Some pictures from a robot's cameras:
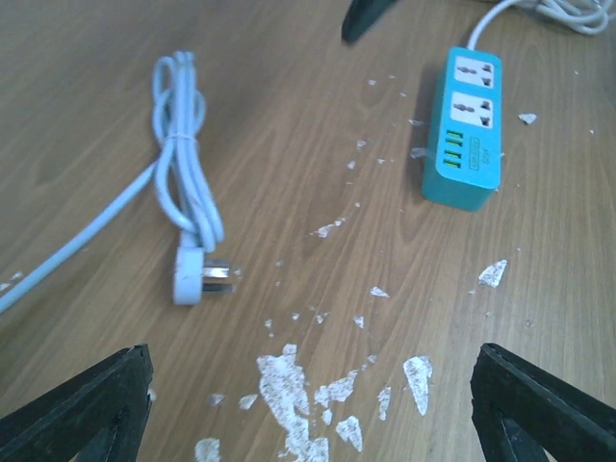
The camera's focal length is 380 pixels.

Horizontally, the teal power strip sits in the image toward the right.
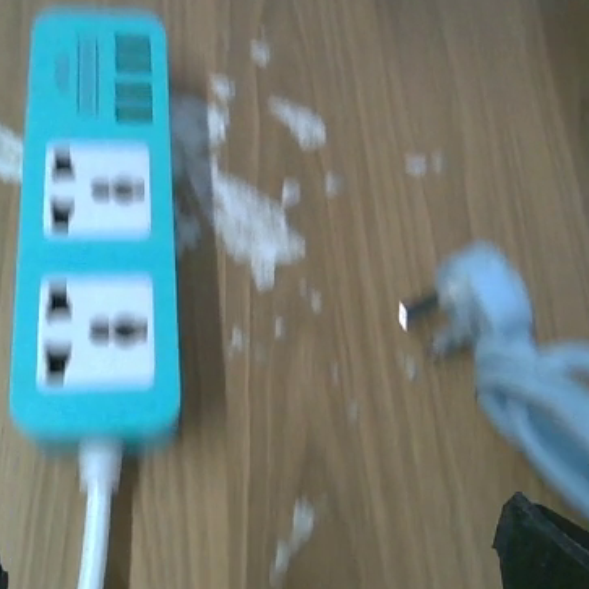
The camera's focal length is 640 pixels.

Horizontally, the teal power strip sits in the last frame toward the left.
